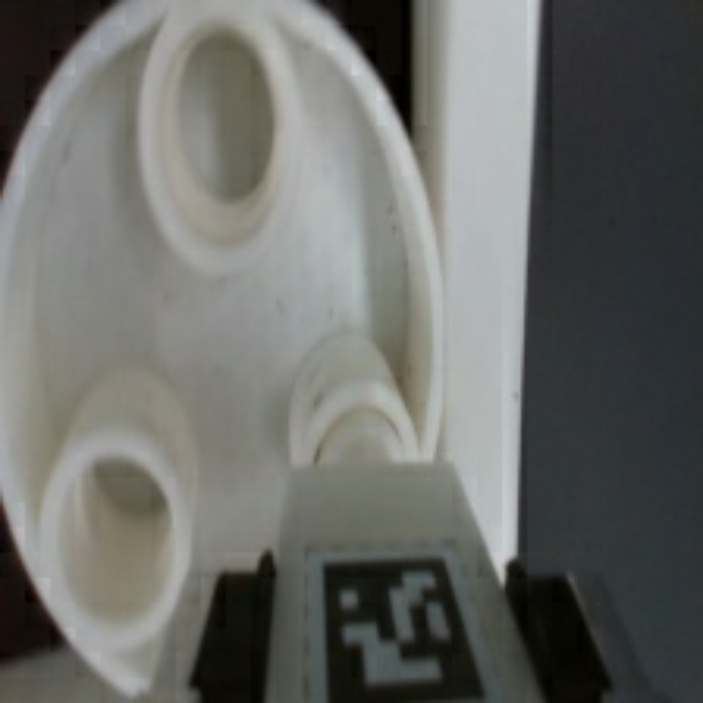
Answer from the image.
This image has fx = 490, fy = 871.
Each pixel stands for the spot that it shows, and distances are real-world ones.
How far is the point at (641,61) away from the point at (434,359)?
8.6 cm
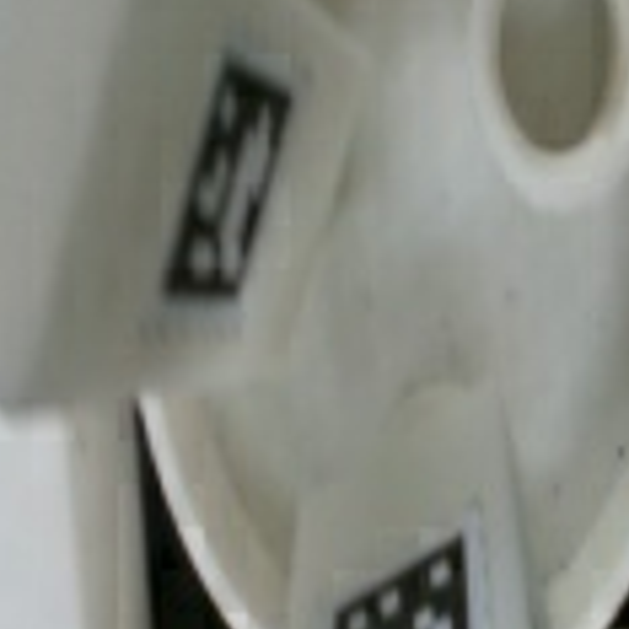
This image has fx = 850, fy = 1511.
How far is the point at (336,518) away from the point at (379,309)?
3.8 cm
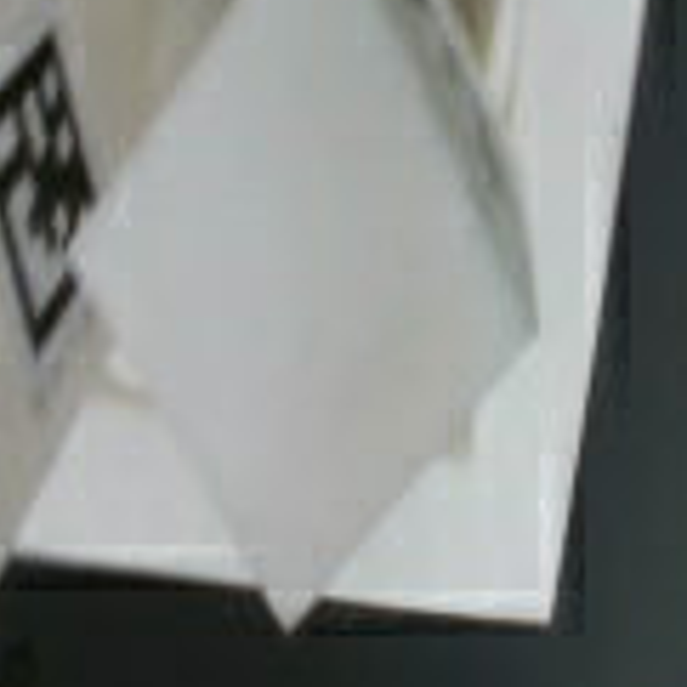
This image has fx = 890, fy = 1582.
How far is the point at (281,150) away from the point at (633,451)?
13.8 cm
